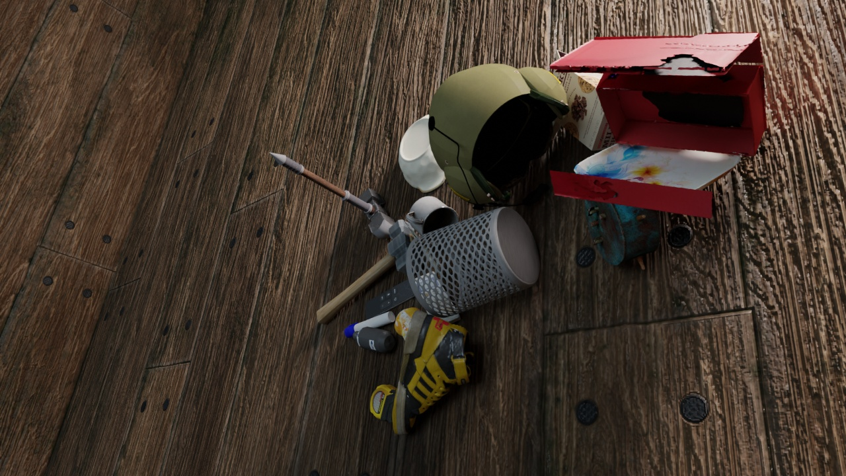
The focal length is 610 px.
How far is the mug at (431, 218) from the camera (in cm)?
122.1
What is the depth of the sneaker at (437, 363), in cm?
106.3
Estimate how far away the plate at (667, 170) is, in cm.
87.9
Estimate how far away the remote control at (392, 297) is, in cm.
128.5
